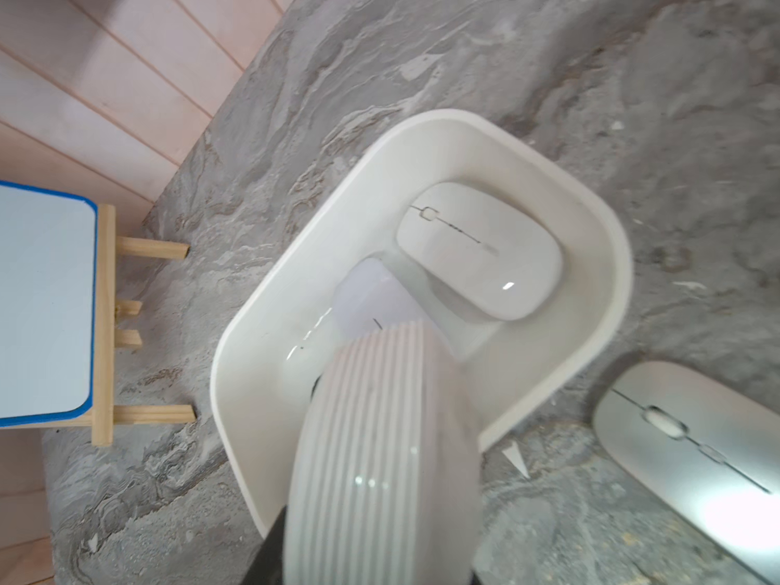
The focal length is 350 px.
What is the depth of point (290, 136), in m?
0.350
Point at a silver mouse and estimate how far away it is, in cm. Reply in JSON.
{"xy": [766, 489], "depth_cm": 13.7}
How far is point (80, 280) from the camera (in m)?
0.325
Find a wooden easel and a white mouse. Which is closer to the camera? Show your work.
Wooden easel: pixel (104, 415), depth ~ 28.8 cm
White mouse: pixel (482, 246), depth ~ 20.1 cm
Comparison: 20.1 < 28.8
Closer: white mouse
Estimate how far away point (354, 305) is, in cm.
25.8
